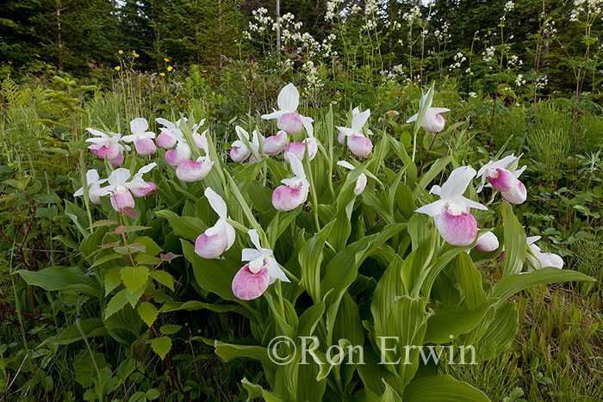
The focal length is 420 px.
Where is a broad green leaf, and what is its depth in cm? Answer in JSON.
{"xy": [535, 280], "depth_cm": 50.6}
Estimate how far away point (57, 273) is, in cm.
64.1
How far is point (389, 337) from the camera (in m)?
0.492
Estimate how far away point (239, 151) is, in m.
0.695
